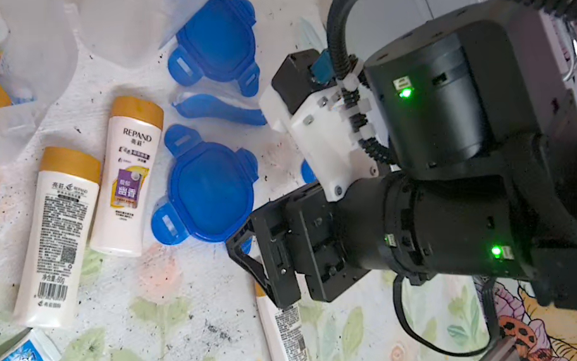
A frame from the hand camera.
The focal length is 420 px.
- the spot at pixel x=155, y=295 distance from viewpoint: 34 centimeters
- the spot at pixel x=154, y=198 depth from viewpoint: 35 centimeters
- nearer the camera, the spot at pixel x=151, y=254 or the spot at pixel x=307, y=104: the spot at pixel x=307, y=104
